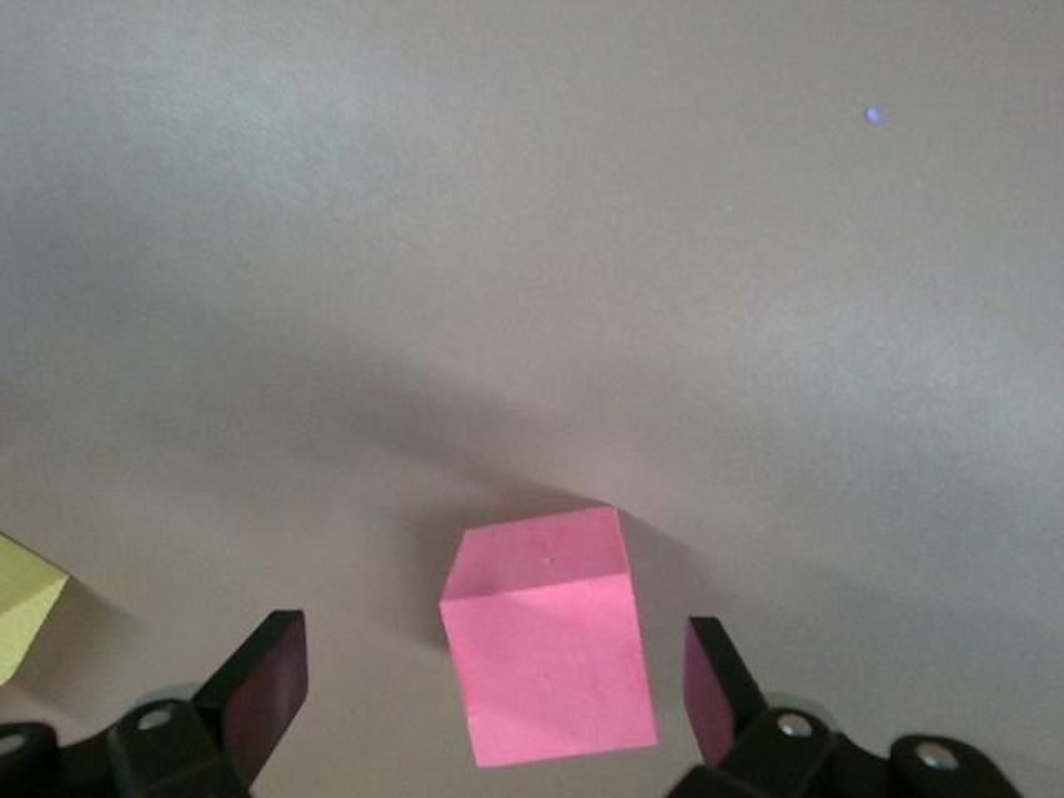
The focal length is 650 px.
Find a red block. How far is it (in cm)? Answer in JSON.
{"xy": [549, 639], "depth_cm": 19.8}
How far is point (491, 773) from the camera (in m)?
0.276
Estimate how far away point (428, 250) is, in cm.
23.5
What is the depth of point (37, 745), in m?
0.099
